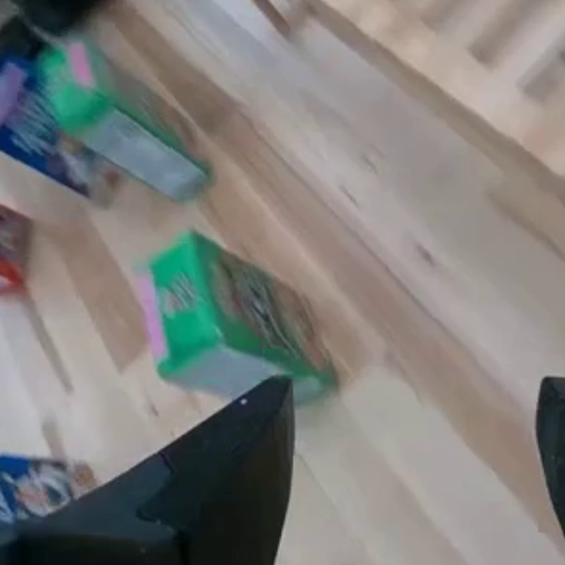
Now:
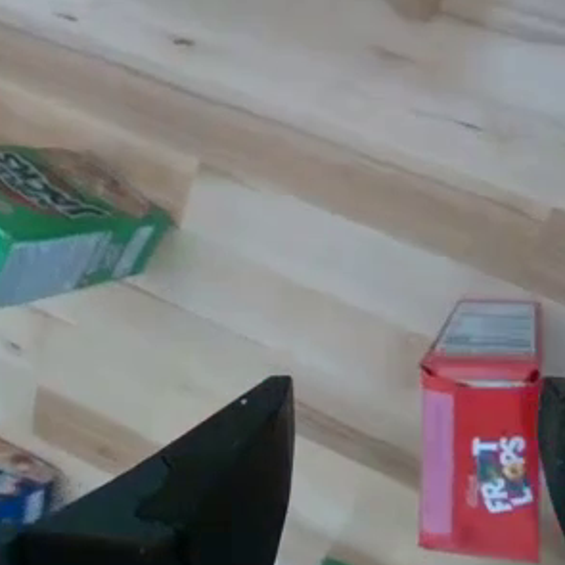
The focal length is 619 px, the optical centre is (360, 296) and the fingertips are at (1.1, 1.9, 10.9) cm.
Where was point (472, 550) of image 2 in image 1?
out of view
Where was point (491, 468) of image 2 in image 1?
out of view
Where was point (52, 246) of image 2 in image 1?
[243, 359]
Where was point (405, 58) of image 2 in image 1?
out of view
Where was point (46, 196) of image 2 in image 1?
[261, 318]
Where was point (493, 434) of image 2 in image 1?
out of view
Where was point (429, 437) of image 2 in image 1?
out of view
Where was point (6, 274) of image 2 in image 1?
[200, 364]
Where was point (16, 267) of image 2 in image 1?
[211, 363]
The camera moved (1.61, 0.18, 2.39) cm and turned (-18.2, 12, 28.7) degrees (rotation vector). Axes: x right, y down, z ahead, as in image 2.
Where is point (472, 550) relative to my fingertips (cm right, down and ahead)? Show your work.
Match in image 1: out of view, so can't triangulate
Depth ≈ 21.9 cm
Right of the camera = (x − centre x) × depth ÷ focal length = (472 − 360) × 21.9 ÷ 619 = 4.0 cm
Down from the camera = (y − centre y) × depth ÷ focal length = (550 − 296) × 21.9 ÷ 619 = 9.0 cm
Offset = (right, down, depth) − fingertips = (4.0, 9.0, 21.9) − (1.1, 1.9, 10.9) = (2.9, 7.1, 11.0) cm
Between the fingers? no
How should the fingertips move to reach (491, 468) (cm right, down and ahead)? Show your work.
Match in image 1: out of view, so can't triangulate
Depth ≈ 21.1 cm
Right of the camera = (x − centre x) × depth ÷ focal length = (491 − 360) × 21.1 ÷ 619 = 4.5 cm
Down from the camera = (y − centre y) × depth ÷ focal length = (468 − 296) × 21.1 ÷ 619 = 5.9 cm
Offset = (right, down, depth) − fingertips = (4.5, 5.9, 21.1) − (1.1, 1.9, 10.9) = (3.4, 4.0, 10.2) cm
Between the fingers? no
